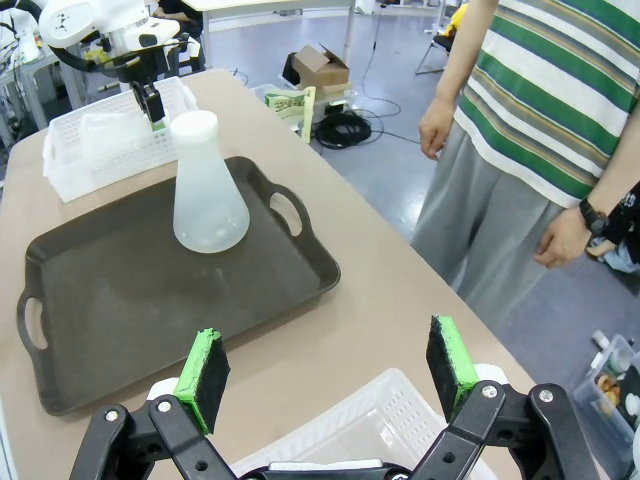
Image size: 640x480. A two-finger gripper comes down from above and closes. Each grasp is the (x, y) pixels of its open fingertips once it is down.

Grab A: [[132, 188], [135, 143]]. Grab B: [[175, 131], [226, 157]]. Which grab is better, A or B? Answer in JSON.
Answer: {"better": "B", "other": "misses"}

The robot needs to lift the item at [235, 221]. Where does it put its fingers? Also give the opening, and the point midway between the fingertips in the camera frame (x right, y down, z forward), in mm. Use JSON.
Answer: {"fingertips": [[166, 162], [231, 136]], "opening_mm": 80, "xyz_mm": [-132, -109, 368]}

